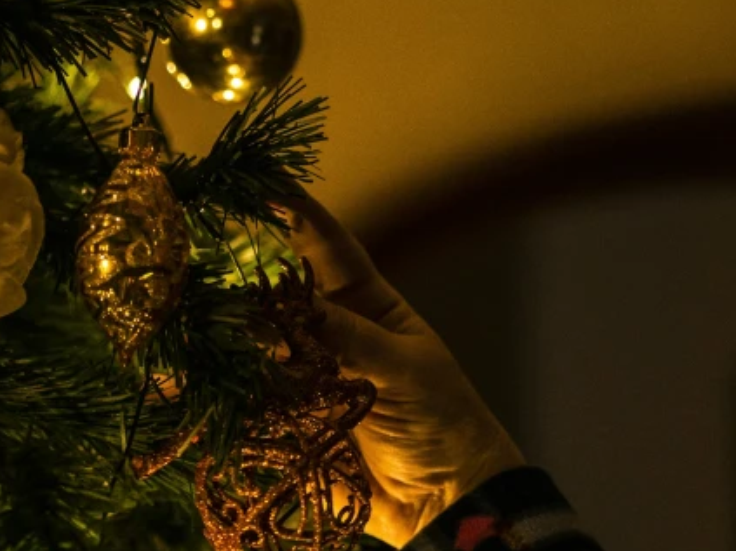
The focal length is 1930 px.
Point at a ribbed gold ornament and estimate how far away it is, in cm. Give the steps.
Location: (133, 245)
Edges: (126, 362), (141, 119)
Size in the image = √((141 - 126)² + (362 - 119)²) = 243 px
Physical size ≈ 9.4 cm
Depth = focal length · physical size / size in the image = 1930 · 9.4 / 243 = 74.7 cm
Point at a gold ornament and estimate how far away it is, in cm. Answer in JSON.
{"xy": [289, 458], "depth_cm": 78.8}
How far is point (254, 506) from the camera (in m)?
0.807
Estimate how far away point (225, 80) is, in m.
1.135
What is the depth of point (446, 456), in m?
0.944
